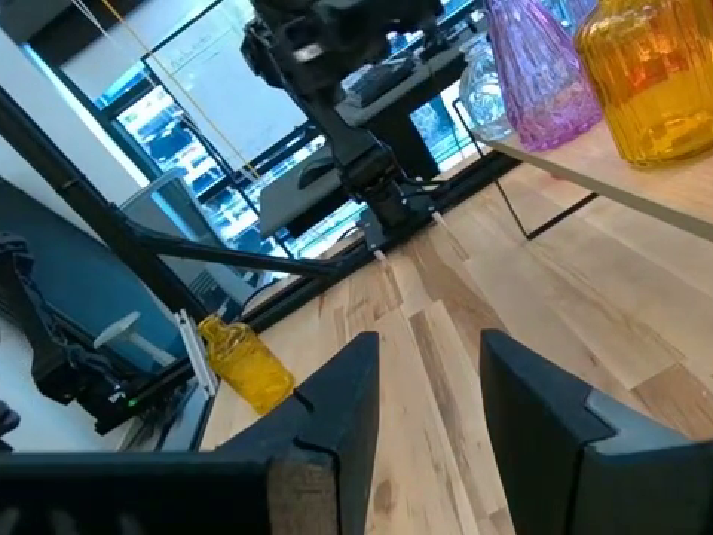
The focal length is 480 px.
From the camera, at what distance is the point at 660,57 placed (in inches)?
8.29

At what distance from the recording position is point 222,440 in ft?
1.968

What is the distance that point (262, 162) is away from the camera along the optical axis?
11.546 ft

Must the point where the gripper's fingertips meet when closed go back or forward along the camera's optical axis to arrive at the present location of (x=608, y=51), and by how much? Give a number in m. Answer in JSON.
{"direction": "forward", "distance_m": 0.112}

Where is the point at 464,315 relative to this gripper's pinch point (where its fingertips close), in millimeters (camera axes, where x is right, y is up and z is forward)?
(97, -32, 398)

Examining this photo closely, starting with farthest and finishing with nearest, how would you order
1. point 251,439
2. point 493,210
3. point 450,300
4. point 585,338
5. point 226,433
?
point 493,210, point 226,433, point 450,300, point 585,338, point 251,439

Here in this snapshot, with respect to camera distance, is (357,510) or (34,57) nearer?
(357,510)

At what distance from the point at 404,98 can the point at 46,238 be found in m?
2.927

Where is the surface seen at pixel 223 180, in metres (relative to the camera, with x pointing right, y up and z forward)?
(-0.969, 0.637, 3.602)

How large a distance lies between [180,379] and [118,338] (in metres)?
1.209

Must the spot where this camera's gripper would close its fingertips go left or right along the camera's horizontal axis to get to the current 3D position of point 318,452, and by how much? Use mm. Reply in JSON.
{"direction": "left", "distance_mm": 22}

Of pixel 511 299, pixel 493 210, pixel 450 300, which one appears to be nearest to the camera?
pixel 511 299

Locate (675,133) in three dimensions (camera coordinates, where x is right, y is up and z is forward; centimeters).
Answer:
(15.5, 6.6, 22.4)

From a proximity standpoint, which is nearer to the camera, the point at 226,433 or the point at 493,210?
the point at 226,433

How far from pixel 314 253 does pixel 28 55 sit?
3344 mm

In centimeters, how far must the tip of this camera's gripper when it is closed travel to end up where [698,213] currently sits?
16.2

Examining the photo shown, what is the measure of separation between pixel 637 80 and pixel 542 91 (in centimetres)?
10.9

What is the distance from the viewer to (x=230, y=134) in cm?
347.4

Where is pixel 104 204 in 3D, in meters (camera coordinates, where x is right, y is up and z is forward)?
(-0.366, 0.092, 0.724)

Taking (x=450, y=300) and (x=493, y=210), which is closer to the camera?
(x=450, y=300)

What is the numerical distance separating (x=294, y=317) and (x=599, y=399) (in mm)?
733

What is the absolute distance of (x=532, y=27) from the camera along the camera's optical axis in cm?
31.4

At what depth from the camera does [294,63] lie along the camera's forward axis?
0.412 metres

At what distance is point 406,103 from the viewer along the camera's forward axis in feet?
3.618

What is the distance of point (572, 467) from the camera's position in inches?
2.43

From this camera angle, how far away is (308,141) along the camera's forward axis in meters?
3.453

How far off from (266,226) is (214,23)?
260.1cm
